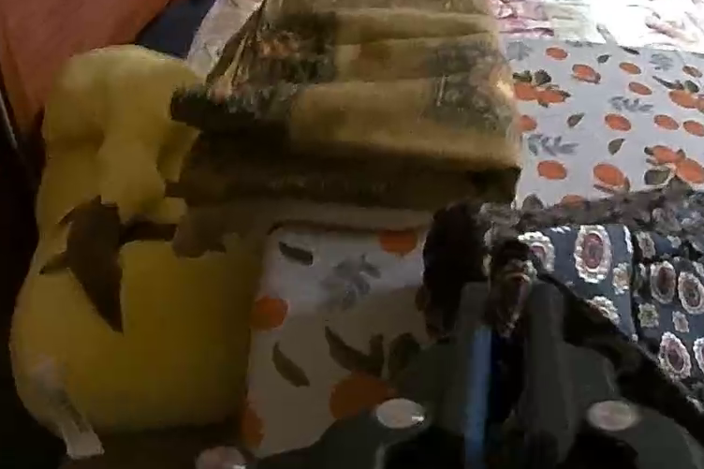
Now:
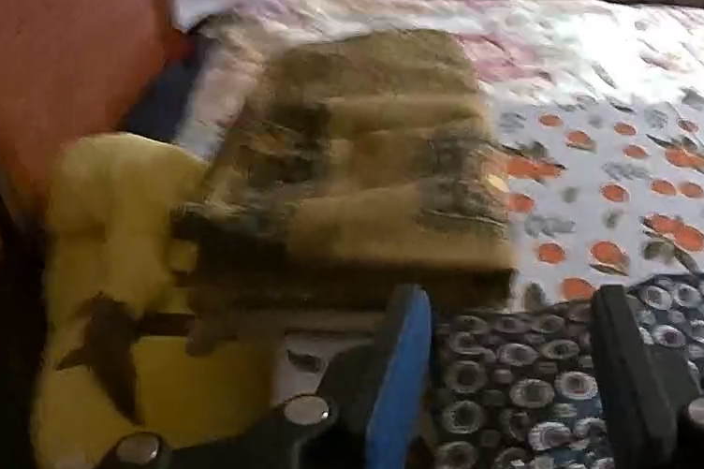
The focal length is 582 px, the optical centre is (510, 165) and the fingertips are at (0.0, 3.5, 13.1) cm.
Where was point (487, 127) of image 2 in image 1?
[496, 43]
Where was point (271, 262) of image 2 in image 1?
[271, 147]
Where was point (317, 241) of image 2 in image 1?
[320, 125]
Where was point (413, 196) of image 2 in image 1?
[419, 90]
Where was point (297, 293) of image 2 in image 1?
[294, 181]
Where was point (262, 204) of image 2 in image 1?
[265, 90]
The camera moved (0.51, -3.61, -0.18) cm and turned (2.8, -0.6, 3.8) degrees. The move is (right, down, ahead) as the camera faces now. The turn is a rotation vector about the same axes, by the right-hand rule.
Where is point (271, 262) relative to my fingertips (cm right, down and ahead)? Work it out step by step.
Same point in image 1: (271, 147)
Lens distortion: too large to triangulate
Depth ≈ 26.3 cm
Right of the camera ≈ -11.6 cm
Down from the camera ≈ 4.7 cm
Offset = (right, down, depth) - fingertips = (-11.6, 4.7, 26.3) - (0.0, 3.5, 13.1) = (-11.6, 1.2, 13.2) cm
Is that point where the fingertips would close? no
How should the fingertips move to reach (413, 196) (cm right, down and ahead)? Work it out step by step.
Same point in image 1: (419, 90)
Lens distortion: small
Without the rotation = (419, 90) rotated by (-2.8, 0.6, -3.8) degrees = (422, 125)
Disparity in y = 125 - 196 = -71 px
Pixels from centre = 125 - 165 = -40 px
Depth = (focal length * move down - pixels from centre * move ahead) / disparity = (582 * (-3.61) - (-40) * (-0.18)) / (-71) = (-2101.02 - 7.2) / (-71) = -2108.22 / (-71) = 29.7 cm
Right of the camera = (x - centre x) * depth / focal length = (413 - 510) * 29.7 / 582 = -5.0 cm
Down from the camera = (y - centre y) * depth / focal length = (196 - 165) * 29.7 / 582 = 1.6 cm
Offset = (right, down, depth) - fingertips = (-5.0, 1.6, 29.7) - (0.0, 3.5, 13.1) = (-5.0, -1.9, 16.6) cm
Is that point where the fingertips would close? no
